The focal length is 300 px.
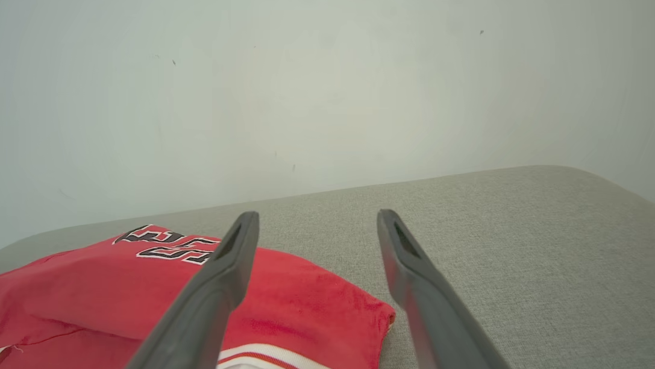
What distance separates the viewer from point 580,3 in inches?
20.40

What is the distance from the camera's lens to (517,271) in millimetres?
256

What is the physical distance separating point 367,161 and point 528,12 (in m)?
0.384

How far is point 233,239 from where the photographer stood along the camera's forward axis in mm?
94

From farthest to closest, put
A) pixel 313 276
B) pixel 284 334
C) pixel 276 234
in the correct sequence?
pixel 276 234
pixel 313 276
pixel 284 334

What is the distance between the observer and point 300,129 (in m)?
0.629

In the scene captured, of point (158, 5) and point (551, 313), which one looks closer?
point (551, 313)

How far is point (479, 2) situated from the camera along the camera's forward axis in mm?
533

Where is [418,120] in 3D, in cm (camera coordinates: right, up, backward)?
(18.2, 12.8, -60.6)

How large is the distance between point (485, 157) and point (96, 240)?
28.64 inches

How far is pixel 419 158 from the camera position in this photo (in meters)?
0.631

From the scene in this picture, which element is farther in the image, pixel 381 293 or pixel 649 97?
pixel 649 97

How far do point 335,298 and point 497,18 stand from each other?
578 mm

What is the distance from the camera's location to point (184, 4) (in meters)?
0.566

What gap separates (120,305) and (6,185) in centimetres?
82.0

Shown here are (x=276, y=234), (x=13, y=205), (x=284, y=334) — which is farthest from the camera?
(x=13, y=205)

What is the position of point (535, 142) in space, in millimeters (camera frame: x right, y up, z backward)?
(423, 85, -601)

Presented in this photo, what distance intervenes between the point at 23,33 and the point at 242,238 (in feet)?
2.786

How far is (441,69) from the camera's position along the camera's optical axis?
0.572 metres

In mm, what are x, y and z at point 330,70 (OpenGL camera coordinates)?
(6, 218, -586)

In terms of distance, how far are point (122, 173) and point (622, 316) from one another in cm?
86.7

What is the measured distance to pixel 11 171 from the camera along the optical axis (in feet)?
2.354

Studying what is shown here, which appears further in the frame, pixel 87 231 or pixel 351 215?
pixel 87 231
